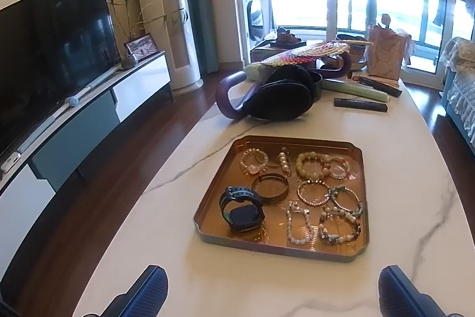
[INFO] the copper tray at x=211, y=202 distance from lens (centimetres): 40.1
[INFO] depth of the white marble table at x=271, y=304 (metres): 0.280
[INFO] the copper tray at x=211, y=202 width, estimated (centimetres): 26.3
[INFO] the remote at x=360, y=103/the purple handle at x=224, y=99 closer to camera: purple handle
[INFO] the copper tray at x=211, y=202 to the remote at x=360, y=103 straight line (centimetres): 46.9
